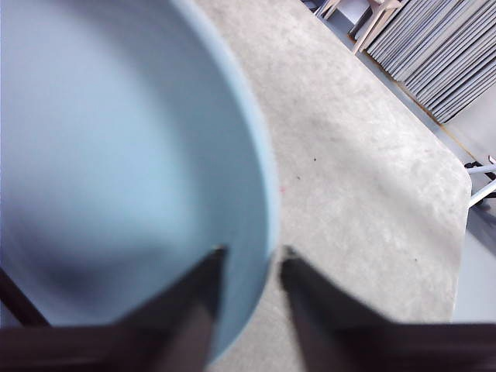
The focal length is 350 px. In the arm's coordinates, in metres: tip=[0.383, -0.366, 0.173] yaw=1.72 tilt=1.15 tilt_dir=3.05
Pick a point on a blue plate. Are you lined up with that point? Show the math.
Blue plate: at (136, 164)
Going straight down, the gripper lands at: (244, 282)
Offset right in the image ≈ -0.047 m
Offset up in the image ≈ 0.064 m
Image right, in the arm's axes = (cos(yaw), sin(yaw)) = (cos(1.72), sin(1.72)) = (-0.149, 0.989)
Image up, in the arm's axes = (-sin(yaw), cos(yaw)) = (-0.989, -0.149)
Move = offset right × image right + offset up × image up = -0.047 × (-0.149, 0.989) + 0.064 × (-0.989, -0.149) = (-0.056, -0.056) m
Target = tip + move = (0.383, -0.366) + (-0.056, -0.056) = (0.327, -0.422) m
Distance to move = √((-0.056)² + (-0.056)²) = 0.079 m
Lined up (within 0.02 m)? 0.079 ≥ 0.02, so no
